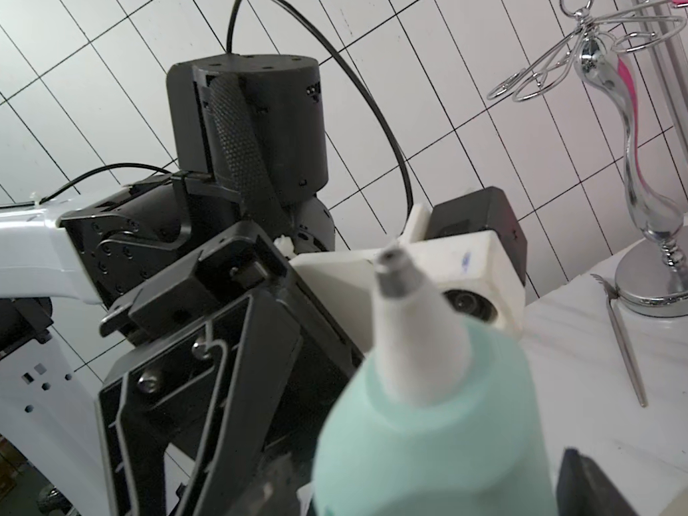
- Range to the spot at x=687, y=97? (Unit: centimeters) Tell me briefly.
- Around 54.1 centimeters.
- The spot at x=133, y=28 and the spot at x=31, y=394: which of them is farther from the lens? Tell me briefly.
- The spot at x=133, y=28, it's more distant.
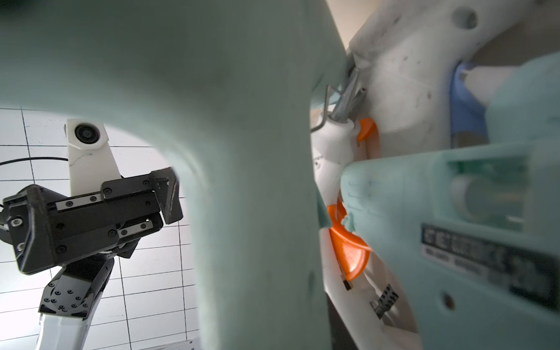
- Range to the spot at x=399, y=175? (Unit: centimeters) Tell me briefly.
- Around 7.5 centimeters.
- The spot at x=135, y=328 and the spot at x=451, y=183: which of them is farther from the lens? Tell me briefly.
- The spot at x=135, y=328, it's more distant.
